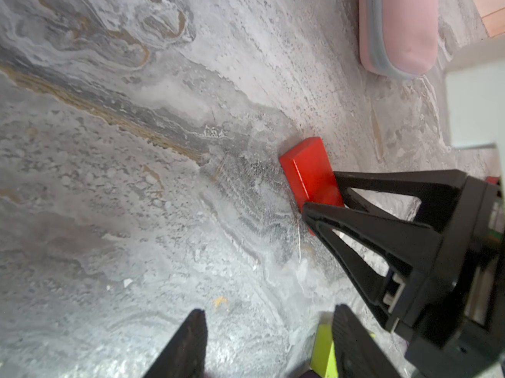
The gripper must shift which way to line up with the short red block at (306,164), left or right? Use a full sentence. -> To center on the short red block at (306,164), the arm must translate right.
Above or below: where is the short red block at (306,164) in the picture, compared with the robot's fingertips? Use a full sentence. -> The short red block at (306,164) appears above the robot's fingertips in the picture.
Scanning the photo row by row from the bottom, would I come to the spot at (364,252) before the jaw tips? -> No.
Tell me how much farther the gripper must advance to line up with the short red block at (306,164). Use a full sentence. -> The forward offset of the short red block at (306,164) from the gripper's fingertips along the gripper's pointing direction is 8.8 centimetres.
